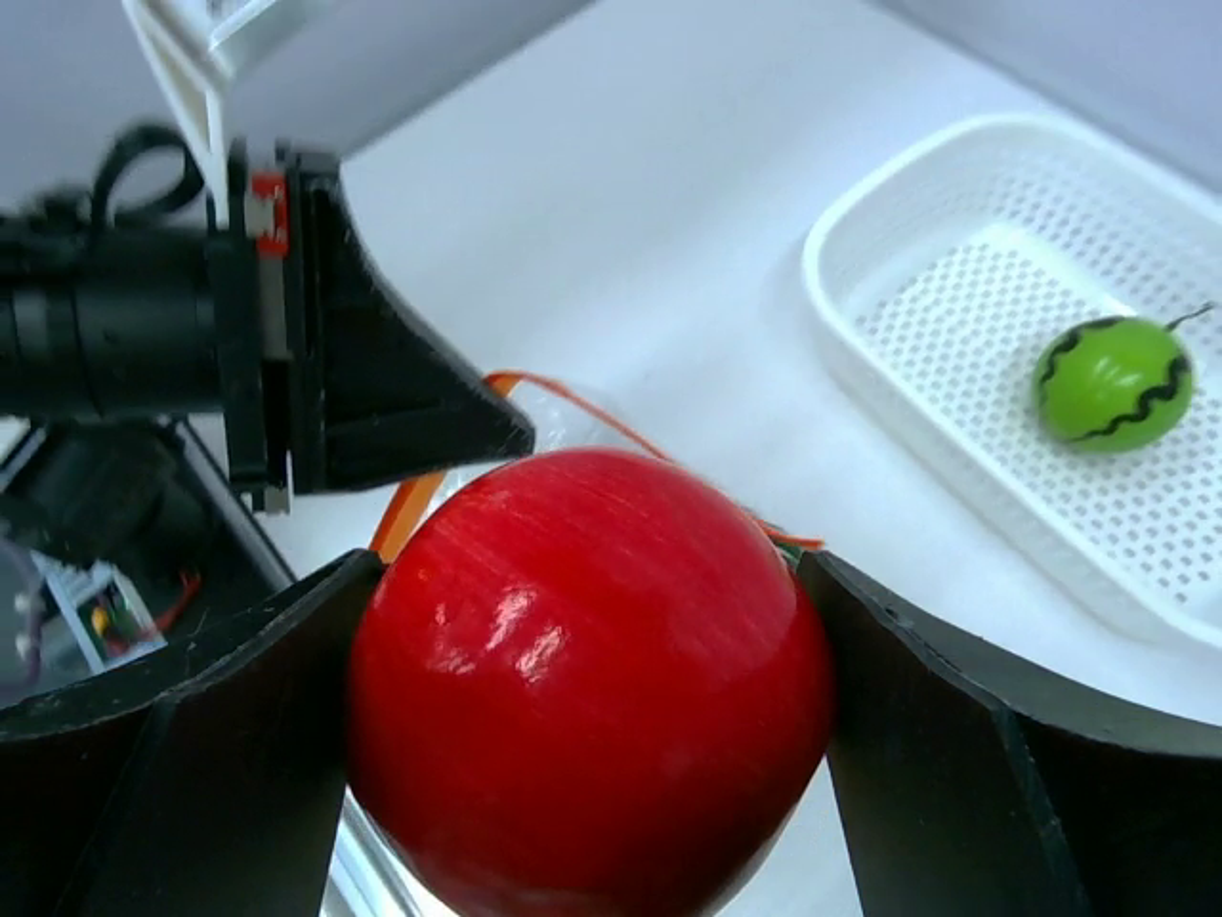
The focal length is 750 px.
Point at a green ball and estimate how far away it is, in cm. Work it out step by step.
Pixel: (1114, 381)
Endpoints: (1113, 318), (1113, 451)
Apparent size = 451 - 318 = 133 px
Real size ≈ 7.9 cm
Depth = focal length · real size / apparent size = 750 · 7.9 / 133 = 44.5 cm
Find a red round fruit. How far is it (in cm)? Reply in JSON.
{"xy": [592, 698], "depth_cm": 9.6}
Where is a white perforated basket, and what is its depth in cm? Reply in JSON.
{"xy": [1020, 228], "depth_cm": 55.6}
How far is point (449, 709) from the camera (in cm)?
9.7
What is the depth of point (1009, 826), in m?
0.073
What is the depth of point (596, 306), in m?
0.568
